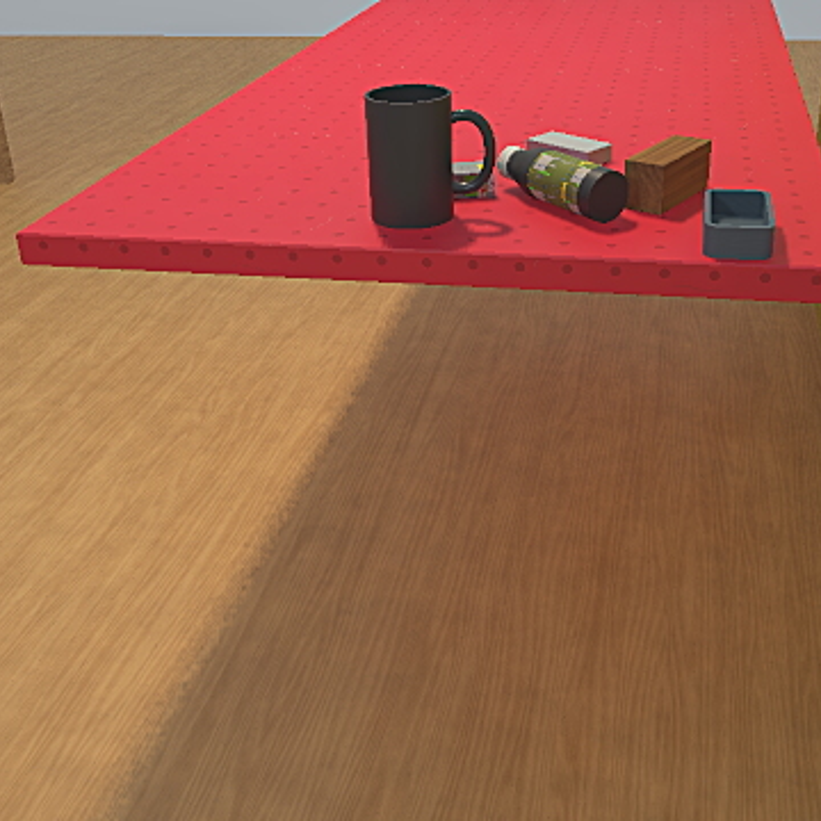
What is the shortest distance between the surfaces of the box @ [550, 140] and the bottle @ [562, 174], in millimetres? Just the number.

72

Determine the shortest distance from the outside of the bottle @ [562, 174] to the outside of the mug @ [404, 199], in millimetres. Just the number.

44

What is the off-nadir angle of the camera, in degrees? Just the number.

62

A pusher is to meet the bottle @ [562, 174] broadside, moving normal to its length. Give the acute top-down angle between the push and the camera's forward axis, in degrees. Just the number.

57

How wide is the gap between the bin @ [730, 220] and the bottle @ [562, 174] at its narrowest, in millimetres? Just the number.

62

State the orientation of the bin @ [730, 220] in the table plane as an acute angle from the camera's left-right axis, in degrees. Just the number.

77

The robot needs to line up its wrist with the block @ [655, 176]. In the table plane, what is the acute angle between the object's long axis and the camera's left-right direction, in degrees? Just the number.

53

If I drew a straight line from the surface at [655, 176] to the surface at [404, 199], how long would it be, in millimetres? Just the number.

212

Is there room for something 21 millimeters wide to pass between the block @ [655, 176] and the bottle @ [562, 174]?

Nope.

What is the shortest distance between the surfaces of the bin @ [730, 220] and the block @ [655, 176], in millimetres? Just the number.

36

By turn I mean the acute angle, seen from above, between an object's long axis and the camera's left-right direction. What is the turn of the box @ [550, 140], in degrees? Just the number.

47

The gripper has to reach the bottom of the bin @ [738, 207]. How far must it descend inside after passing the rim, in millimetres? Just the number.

21

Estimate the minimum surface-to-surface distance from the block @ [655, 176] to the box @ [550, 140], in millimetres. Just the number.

83

